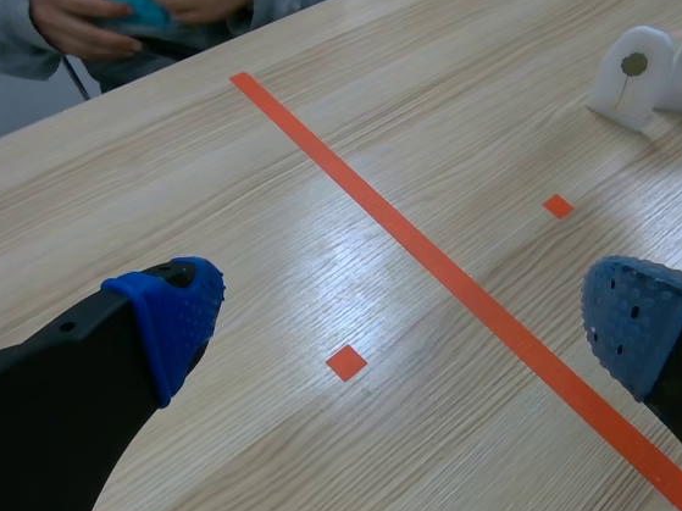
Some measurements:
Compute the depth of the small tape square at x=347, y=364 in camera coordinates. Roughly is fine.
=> Around 32 cm
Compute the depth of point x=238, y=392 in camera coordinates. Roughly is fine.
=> Around 31 cm
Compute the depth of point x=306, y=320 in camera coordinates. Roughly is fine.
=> Around 34 cm
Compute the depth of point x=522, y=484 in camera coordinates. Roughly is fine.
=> Around 27 cm
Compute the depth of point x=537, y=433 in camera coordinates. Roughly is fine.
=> Around 28 cm
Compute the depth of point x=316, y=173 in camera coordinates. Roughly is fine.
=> Around 42 cm
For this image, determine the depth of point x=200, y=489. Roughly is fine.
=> Around 28 cm
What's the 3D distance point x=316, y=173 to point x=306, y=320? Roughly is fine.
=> Around 14 cm
